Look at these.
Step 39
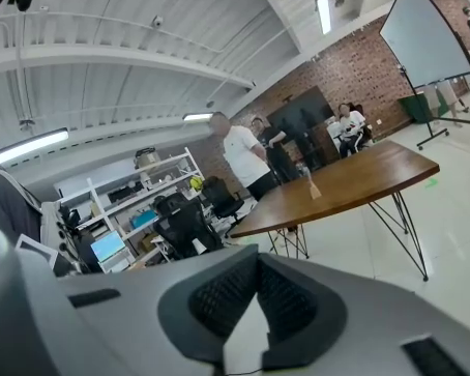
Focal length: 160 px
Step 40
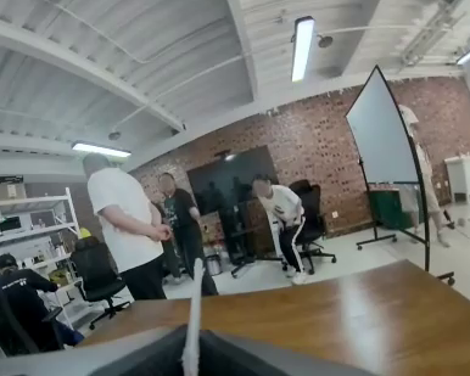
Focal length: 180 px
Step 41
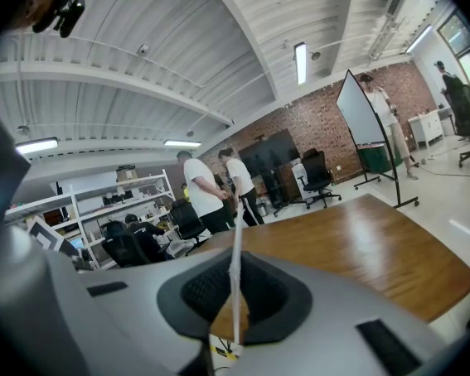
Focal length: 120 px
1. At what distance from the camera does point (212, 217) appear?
About 4.3 feet
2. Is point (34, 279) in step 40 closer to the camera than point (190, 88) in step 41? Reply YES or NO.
YES
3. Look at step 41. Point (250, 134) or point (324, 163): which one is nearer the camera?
Point (324, 163)
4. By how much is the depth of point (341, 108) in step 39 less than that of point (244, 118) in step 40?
4.3 feet
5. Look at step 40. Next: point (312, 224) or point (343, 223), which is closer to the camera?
Point (312, 224)
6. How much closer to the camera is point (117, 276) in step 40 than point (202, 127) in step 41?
4.7 feet
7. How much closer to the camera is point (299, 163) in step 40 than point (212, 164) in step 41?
2.9 feet
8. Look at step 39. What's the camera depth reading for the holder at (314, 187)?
About 2.2 feet
